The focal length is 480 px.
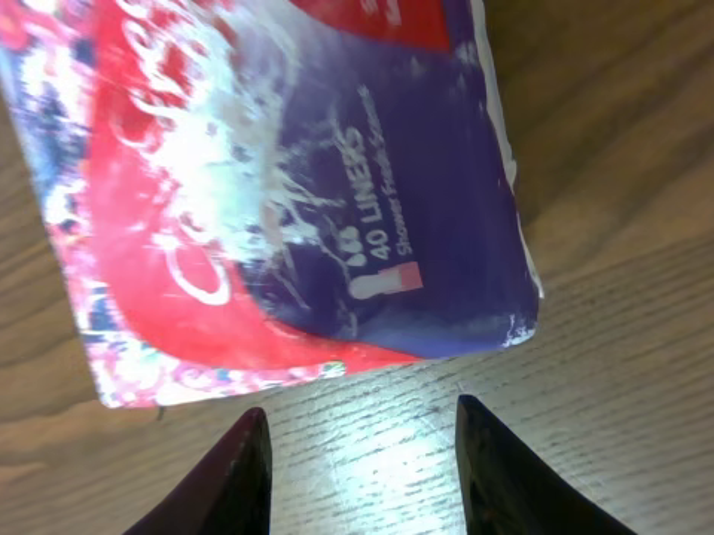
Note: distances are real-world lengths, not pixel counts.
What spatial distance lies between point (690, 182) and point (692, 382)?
64 millimetres

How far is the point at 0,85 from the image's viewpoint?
181 millimetres

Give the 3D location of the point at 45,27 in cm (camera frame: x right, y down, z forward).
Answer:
(-7.3, -5.6, 11.1)

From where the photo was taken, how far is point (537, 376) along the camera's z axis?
16.4cm

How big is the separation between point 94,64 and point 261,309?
6.9 centimetres

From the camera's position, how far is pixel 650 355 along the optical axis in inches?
6.15

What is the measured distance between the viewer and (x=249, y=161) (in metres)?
0.106

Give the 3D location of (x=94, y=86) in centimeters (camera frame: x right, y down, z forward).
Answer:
(-6.1, -4.2, 11.1)

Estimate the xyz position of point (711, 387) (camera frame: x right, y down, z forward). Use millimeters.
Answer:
(113, 38, 154)

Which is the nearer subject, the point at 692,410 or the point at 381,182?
the point at 381,182

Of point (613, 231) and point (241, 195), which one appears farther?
point (613, 231)

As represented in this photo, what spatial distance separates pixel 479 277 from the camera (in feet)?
0.348

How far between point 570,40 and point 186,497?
155 mm

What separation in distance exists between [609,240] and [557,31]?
0.215 feet

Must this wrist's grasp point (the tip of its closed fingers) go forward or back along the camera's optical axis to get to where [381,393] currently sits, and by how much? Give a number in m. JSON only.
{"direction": "forward", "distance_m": 0.080}

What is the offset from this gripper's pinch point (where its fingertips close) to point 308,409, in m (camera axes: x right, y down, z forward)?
(-0.017, 0.019, 0.087)

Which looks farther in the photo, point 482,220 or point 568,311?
point 568,311

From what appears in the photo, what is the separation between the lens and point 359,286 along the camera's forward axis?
108mm

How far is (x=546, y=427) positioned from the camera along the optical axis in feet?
0.546

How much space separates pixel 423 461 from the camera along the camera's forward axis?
177 millimetres

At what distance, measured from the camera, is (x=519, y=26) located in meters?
0.146

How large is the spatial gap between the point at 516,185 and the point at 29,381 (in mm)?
211

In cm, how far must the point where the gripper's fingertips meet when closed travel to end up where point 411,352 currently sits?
2.6

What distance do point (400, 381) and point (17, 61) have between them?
146 mm

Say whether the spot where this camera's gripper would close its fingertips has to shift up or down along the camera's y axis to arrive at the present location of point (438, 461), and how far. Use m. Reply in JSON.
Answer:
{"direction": "down", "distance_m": 0.036}
